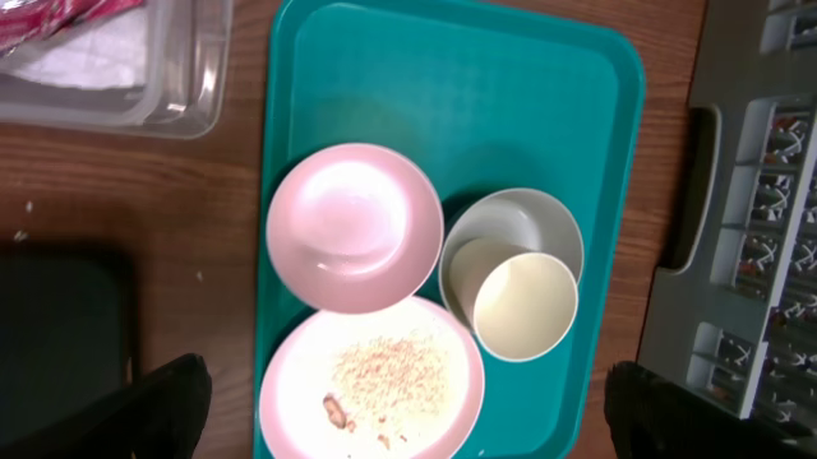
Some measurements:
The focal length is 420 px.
* **TCP to the metal bowl at (512, 219) along tool axis:** 24.1cm
* **left/right shift for the white cup at (524, 306):** right 8.4cm
* **the white cup at (524, 306) forward distance from tips along the approach axis:** 17.8cm
* **TCP lateral offset to the metal bowl at (512, 219):** right 8.5cm
